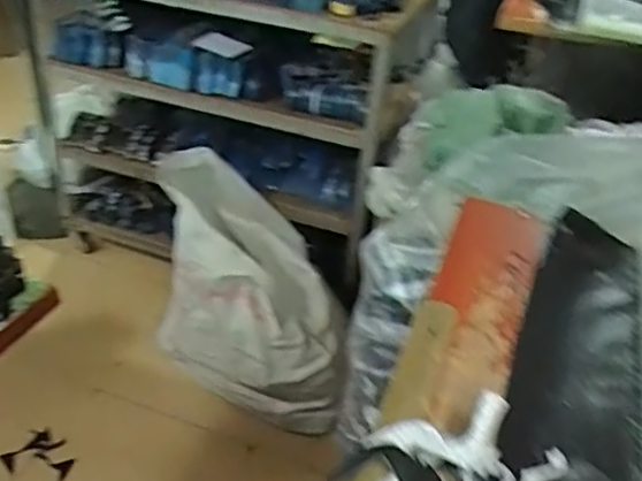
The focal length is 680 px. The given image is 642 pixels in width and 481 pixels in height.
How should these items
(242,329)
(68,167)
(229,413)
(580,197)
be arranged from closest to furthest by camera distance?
(580,197) → (242,329) → (229,413) → (68,167)

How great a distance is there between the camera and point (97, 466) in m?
1.70

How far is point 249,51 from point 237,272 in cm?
61.1

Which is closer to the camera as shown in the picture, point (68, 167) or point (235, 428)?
point (235, 428)

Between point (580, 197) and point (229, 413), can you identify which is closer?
point (580, 197)

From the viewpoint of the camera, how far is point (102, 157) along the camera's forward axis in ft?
6.49

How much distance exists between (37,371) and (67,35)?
86.1 cm

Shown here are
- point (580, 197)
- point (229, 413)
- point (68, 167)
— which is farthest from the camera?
point (68, 167)

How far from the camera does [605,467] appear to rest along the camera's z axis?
634mm

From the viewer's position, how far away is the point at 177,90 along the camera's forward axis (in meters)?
1.88

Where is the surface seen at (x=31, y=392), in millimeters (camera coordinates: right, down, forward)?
(-746, 393, 1741)

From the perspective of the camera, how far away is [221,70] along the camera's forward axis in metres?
1.83

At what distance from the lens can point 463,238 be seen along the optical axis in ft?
2.92

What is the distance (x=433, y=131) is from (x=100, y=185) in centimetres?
116.6

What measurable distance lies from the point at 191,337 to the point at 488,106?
0.93 meters

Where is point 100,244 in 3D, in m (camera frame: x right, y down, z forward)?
(-0.746, 0.014, 2.287)

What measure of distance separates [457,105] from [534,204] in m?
0.59

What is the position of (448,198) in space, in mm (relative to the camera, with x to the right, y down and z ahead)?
(213, -70, 1129)

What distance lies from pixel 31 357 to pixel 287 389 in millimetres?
677

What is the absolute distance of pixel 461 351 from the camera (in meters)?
0.69

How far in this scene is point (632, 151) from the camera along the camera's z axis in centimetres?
103.5

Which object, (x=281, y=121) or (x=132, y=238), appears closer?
(x=281, y=121)

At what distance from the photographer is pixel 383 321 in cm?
116.3
